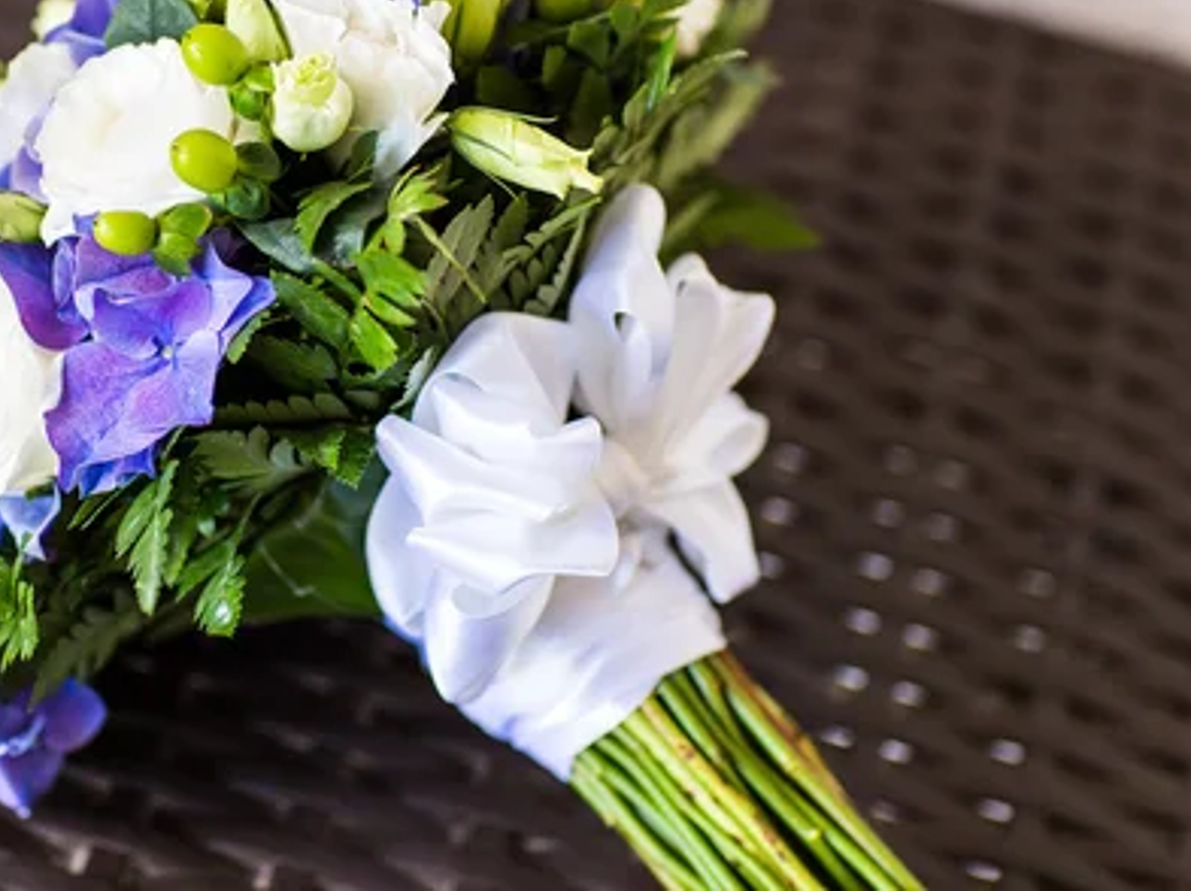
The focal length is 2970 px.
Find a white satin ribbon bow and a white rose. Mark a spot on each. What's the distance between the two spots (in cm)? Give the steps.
White satin ribbon bow: at (574, 492), depth ~ 64.9 cm
White rose: at (368, 53), depth ~ 61.6 cm
Offset across the image ~ 10.4 cm
Depth offset = 64.9 - 61.6 = 3.3 cm
Distance = sqrt(offset across the image**2 + depth offset**2) = sqrt(10.4**2 + 3.3**2) = 10.9 cm
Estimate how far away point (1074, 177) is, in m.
0.860
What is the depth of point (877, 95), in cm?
87.7
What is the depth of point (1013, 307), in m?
0.831
